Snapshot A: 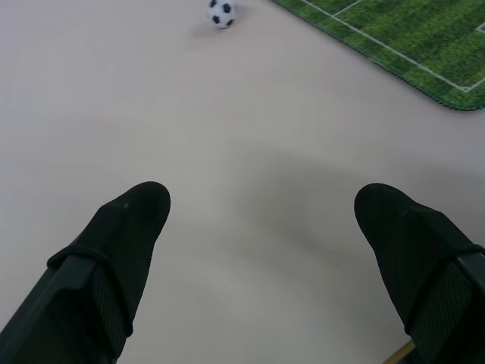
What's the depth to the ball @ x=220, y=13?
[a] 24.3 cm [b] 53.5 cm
[a] 24.3 cm
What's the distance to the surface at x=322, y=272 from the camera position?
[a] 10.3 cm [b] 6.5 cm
[a] 10.3 cm
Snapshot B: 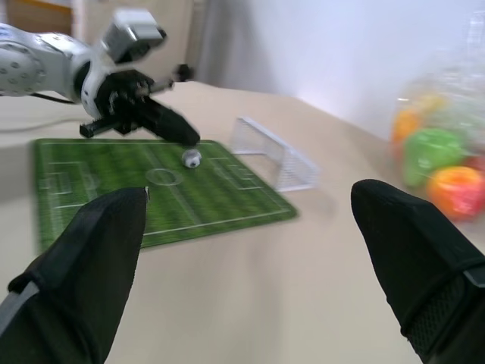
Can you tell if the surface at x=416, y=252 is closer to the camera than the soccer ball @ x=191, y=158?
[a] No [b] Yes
[b] Yes
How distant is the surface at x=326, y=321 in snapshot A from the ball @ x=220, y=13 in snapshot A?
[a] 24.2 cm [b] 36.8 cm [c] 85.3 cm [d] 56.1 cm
[a] 24.2 cm
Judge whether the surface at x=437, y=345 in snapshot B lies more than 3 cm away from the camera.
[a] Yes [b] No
[a] Yes
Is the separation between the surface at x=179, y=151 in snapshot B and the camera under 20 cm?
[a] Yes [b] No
[b] No
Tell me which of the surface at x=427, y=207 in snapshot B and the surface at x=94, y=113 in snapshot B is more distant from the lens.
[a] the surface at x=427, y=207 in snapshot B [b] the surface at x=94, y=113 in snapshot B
[b] the surface at x=94, y=113 in snapshot B
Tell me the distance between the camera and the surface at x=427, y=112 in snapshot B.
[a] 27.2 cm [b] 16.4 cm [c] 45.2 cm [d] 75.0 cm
[c] 45.2 cm
